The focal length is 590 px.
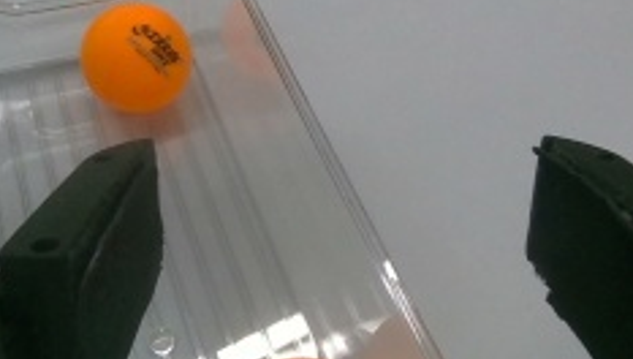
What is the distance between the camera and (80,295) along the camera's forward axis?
6.8 centimetres

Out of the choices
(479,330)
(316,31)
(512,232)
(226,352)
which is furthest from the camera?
(316,31)

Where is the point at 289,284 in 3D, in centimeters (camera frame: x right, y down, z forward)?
(-0.9, 3.5, 20.3)

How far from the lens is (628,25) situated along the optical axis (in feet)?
1.014

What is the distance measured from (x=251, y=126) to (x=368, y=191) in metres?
0.052

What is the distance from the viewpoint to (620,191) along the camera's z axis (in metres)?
0.078

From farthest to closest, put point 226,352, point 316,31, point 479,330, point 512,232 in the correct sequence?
point 316,31, point 512,232, point 479,330, point 226,352

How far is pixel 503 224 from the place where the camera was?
0.761ft

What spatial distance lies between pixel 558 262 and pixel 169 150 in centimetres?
16.0

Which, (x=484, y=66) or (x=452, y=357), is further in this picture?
(x=484, y=66)

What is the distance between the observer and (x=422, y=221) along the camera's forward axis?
225 mm

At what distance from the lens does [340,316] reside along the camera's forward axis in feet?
0.656

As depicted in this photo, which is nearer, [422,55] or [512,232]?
[512,232]

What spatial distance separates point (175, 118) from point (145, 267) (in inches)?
5.62

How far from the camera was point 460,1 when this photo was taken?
11.57 inches

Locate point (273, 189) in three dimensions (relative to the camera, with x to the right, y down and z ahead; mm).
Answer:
(-16, 3, 219)

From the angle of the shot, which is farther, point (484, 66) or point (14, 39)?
point (484, 66)

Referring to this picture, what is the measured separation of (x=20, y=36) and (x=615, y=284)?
0.716 ft

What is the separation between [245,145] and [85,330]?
16.0cm

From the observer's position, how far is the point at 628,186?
0.080 metres

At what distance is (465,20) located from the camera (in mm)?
287

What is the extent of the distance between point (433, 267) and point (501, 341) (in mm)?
33

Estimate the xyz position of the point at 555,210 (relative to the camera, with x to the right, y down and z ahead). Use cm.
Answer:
(3.5, 0.4, 9.0)
